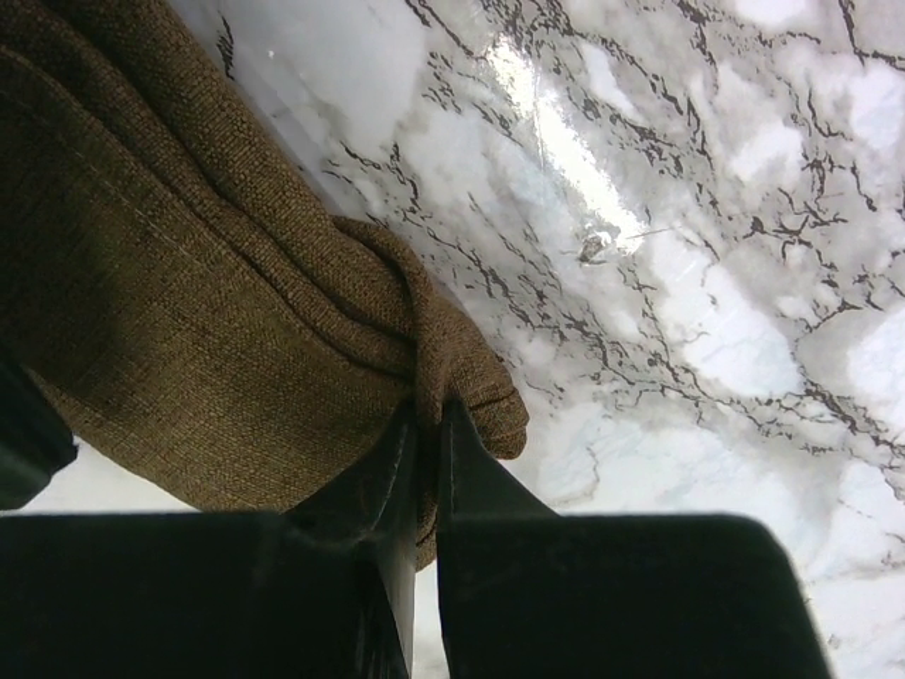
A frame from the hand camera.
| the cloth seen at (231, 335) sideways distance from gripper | Left by 5 cm. |
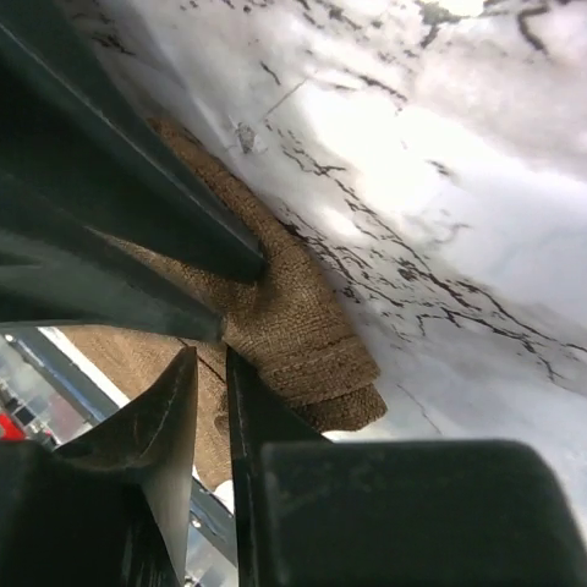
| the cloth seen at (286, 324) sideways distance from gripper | Right by 2 cm. |
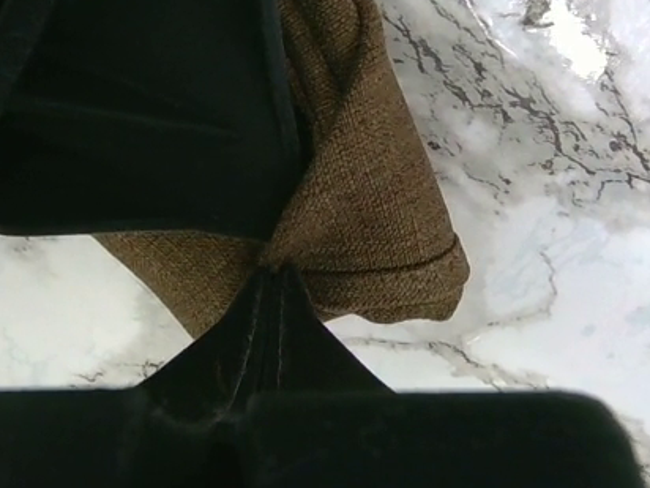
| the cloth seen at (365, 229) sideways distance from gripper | Right by 2 cm. |
